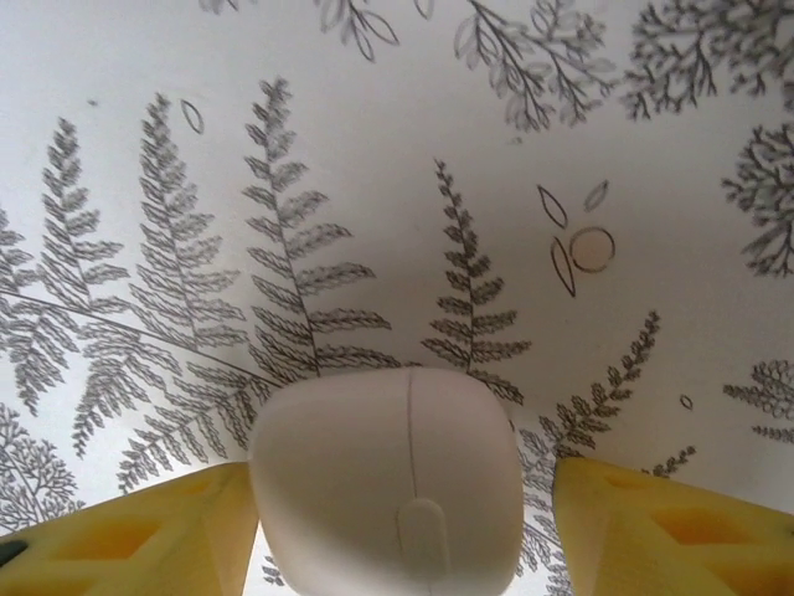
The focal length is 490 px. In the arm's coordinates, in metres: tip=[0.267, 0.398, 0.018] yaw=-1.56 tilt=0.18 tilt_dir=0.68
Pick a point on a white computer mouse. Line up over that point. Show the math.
White computer mouse: at (391, 453)
Going straight down, the gripper lands at: (406, 482)
Gap right in the image ≈ -0.001 m
Gap up in the image ≈ 0.018 m
Image right, in the arm's axes = (cos(yaw), sin(yaw)) = (cos(-1.56), sin(-1.56)) = (0.011, -1.000)
Image up, in the arm's axes = (-sin(yaw), cos(yaw)) = (1.000, 0.011)
Move = gap right · image right + gap up · image up = -0.001 · (0.011, -1.000) + 0.018 · (1.000, 0.011) = (0.018, 0.001) m
Goal = tip + move = (0.267, 0.398) + (0.018, 0.001) = (0.285, 0.399) m
Distance to move = √(0.018² + 0.001²) = 0.018 m
Already lined up (within 0.02 m)? 0.018 < 0.02, so yes
